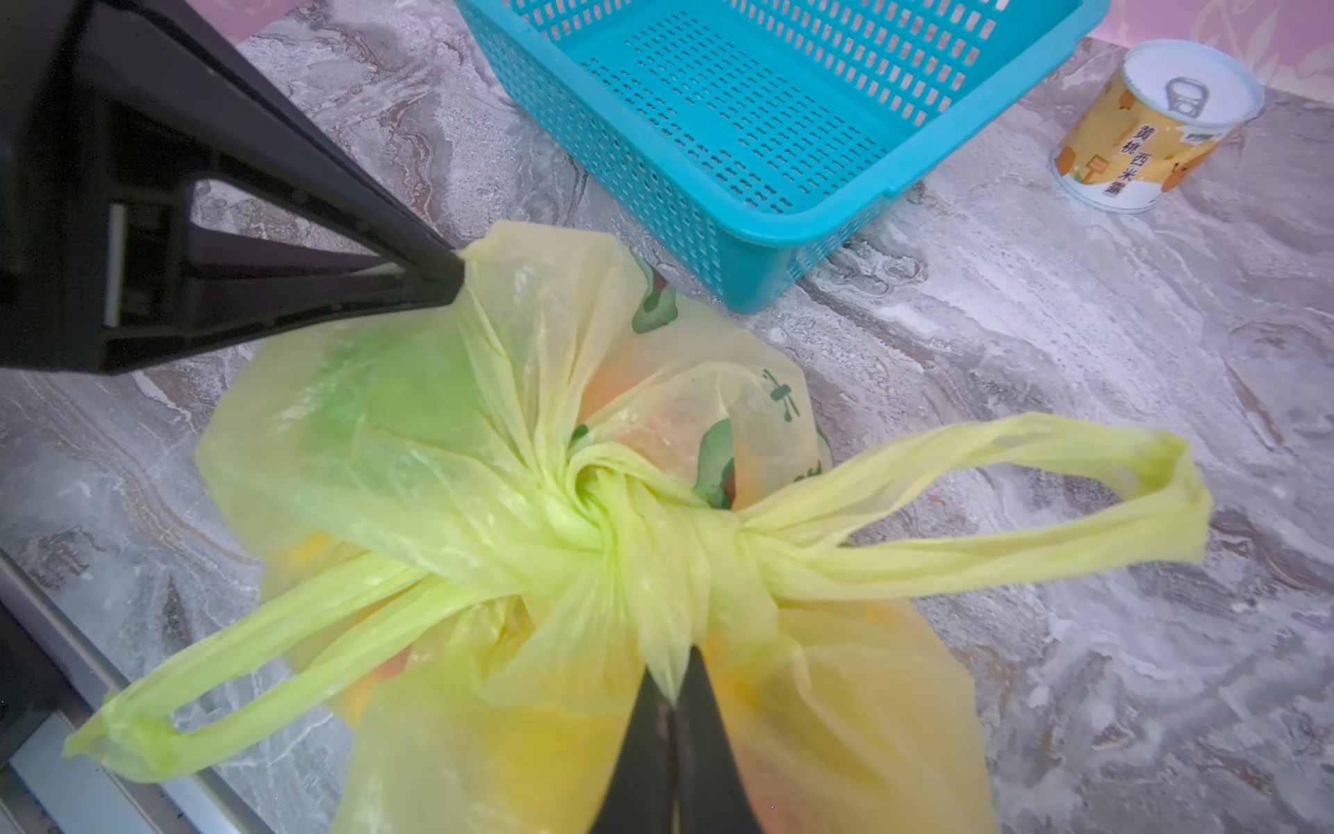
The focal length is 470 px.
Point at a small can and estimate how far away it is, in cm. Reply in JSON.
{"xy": [1178, 96], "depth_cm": 27.6}
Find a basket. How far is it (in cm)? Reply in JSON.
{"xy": [752, 119], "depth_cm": 35.9}
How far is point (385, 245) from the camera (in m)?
0.120
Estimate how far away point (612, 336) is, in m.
0.129
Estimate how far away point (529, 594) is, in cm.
10.9
